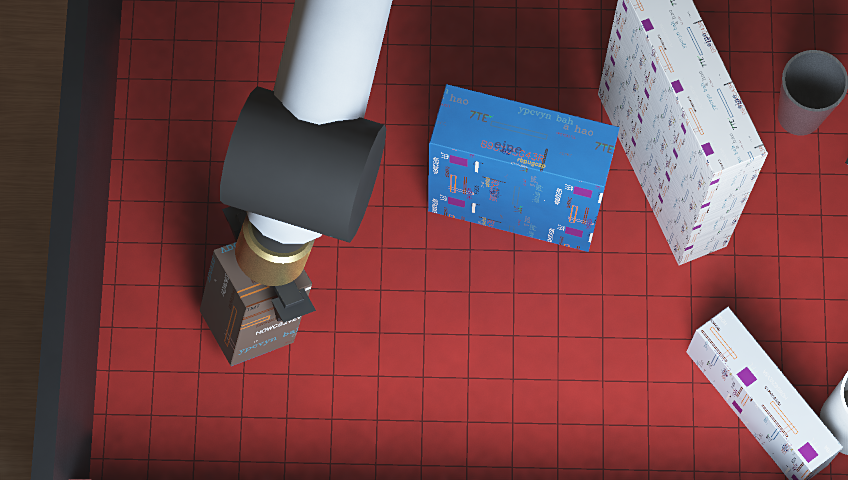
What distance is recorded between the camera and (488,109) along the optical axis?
2.07m

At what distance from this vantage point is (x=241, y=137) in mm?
1888

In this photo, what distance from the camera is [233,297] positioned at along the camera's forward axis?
2.10 metres

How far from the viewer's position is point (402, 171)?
2.26 m

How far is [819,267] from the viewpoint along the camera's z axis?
2.23 metres

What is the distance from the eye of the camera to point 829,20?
7.605 feet

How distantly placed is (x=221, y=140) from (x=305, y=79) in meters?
0.39

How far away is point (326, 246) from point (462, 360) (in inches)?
7.26

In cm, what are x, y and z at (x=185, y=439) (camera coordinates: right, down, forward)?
(-23.8, 19.9, 217.6)

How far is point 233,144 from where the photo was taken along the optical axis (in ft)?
6.20

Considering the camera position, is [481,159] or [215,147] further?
[215,147]

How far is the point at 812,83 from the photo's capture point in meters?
2.26

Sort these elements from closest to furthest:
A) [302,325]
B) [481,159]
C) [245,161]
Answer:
[245,161], [481,159], [302,325]

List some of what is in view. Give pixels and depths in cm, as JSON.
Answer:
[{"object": "cup", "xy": [810, 91], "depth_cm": 227.5}]

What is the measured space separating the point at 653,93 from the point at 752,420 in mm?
345

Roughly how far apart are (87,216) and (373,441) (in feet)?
1.19

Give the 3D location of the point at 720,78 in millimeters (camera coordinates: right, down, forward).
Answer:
(272, -148, 1997)

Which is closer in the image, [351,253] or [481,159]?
[481,159]
